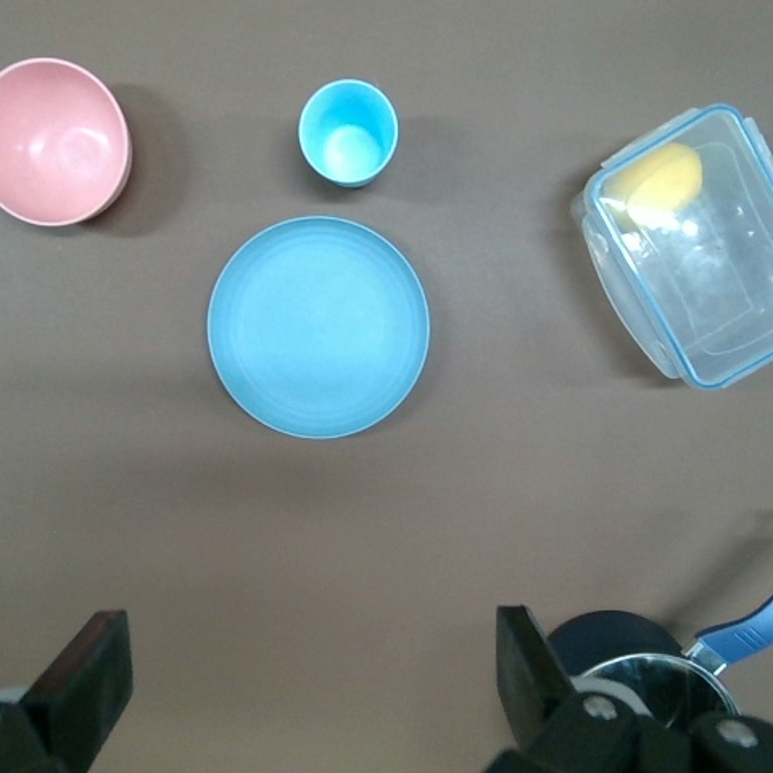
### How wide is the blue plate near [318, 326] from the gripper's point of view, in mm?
203 mm

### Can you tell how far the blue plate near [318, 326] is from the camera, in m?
0.580 m

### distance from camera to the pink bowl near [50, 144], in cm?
55.5 cm

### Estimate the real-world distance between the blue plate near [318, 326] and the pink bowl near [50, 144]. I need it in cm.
28.9 cm

